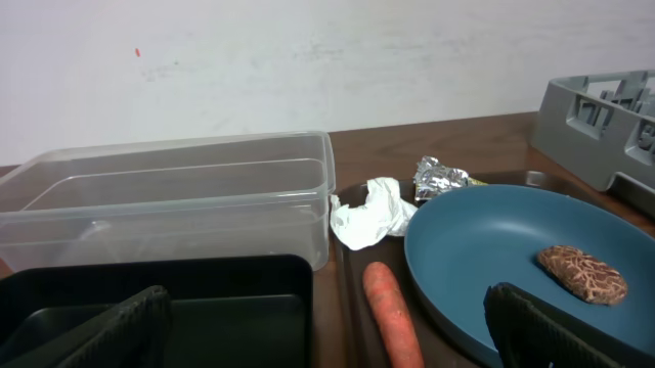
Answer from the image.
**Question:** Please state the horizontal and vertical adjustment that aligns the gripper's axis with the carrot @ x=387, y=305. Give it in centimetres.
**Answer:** 4.4 right, 12.1 down

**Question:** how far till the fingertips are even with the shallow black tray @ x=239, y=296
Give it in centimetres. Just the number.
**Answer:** 15.0

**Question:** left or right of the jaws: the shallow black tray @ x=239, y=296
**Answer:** left

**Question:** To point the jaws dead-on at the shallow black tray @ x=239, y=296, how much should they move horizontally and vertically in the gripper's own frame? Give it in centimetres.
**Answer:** 8.0 left, 14.8 down

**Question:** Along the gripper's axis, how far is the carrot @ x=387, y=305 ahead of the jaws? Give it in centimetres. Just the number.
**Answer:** 11.5

